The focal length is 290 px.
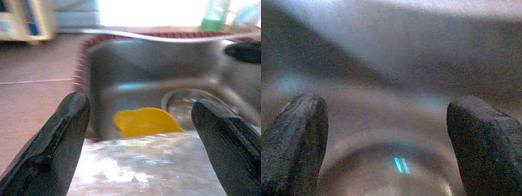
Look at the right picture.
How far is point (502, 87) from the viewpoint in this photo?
27.4 cm

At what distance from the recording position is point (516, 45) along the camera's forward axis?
0.241m

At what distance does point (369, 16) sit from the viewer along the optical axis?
26.7 cm

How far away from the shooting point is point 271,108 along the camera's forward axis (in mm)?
336

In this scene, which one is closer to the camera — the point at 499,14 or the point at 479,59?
the point at 499,14

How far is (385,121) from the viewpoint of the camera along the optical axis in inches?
12.59

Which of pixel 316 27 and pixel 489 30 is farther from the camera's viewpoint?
pixel 316 27

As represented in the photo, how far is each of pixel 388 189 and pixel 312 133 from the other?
21.0 cm

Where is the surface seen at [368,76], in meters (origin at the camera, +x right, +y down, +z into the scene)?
(-0.028, -0.025, 0.327)

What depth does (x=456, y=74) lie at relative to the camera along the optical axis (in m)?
0.282

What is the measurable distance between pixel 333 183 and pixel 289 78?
149 millimetres

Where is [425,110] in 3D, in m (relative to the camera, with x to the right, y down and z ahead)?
(0.036, 0.013, 0.315)

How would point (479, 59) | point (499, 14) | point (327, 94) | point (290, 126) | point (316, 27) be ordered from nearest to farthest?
point (290, 126), point (499, 14), point (479, 59), point (316, 27), point (327, 94)

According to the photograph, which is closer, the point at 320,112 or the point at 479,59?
the point at 320,112

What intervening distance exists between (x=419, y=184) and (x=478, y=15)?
155 millimetres

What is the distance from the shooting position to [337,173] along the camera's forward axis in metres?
0.269

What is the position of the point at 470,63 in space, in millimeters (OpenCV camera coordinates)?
(71, -32, 267)

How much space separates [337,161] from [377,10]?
0.482ft

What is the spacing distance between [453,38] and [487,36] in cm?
2.7

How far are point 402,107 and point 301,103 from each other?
24.3 centimetres

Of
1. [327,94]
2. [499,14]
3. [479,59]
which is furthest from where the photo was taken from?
[327,94]

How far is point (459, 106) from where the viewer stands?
0.305 ft

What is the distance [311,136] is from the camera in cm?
7.5
